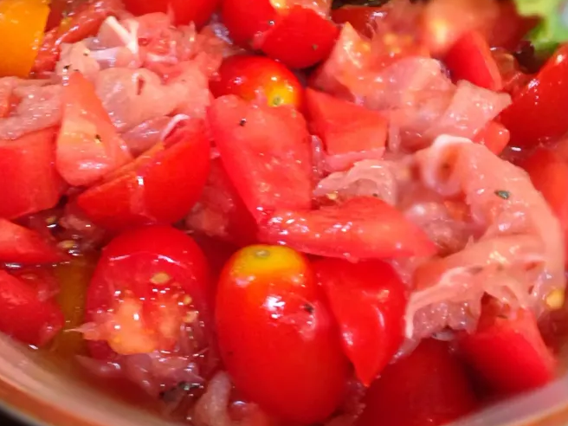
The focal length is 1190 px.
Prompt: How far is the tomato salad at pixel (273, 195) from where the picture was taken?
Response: Approx. 9.5 inches.

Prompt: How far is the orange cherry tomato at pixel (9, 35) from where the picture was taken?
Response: Approx. 10.7 inches.

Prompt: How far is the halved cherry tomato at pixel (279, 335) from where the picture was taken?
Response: Approx. 8.8 inches.

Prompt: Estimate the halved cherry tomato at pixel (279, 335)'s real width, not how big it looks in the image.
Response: Approx. 0.9 inches.

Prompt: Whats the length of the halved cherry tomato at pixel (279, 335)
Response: Approx. 1.4 inches.

